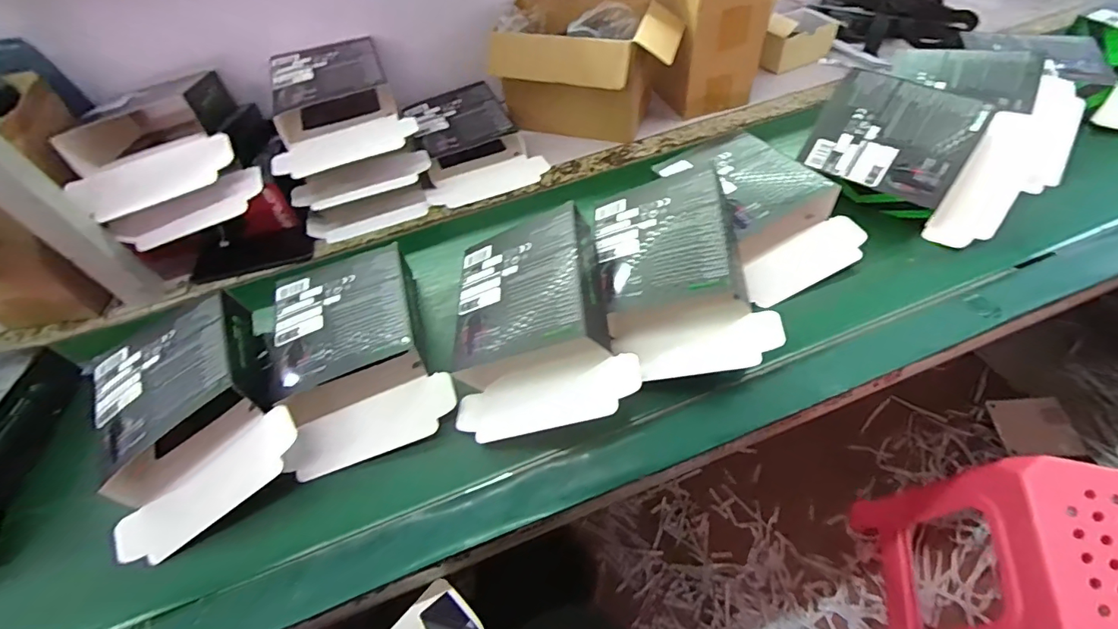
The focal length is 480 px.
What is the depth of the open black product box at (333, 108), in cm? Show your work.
Edges: (274, 124), (416, 124)
Real span: about 21.2 cm
Span in the image = 416 - 274 = 142 px
Depth = focal length * real span / span in the image = 480 * 21.2 / 142 = 71.7 cm
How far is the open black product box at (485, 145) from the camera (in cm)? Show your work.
Edges: (427, 202), (548, 163)
Real span: about 21.4 cm
Span in the image = sqrt((548 - 427)^2 + (202 - 163)^2) = 127 px
Depth = focal length * real span / span in the image = 480 * 21.4 / 127 = 80.9 cm
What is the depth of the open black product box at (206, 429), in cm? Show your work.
Edges: (132, 335), (214, 524)
Real span: about 21.3 cm
Span in the image = sqrt((214 - 132)^2 + (524 - 335)^2) = 206 px
Depth = focal length * real span / span in the image = 480 * 21.3 / 206 = 49.6 cm
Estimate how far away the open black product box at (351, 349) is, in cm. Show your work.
Edges: (309, 270), (377, 456)
Real span: about 22.6 cm
Span in the image = sqrt((377 - 309)^2 + (456 - 270)^2) = 198 px
Depth = focal length * real span / span in the image = 480 * 22.6 / 198 = 54.8 cm
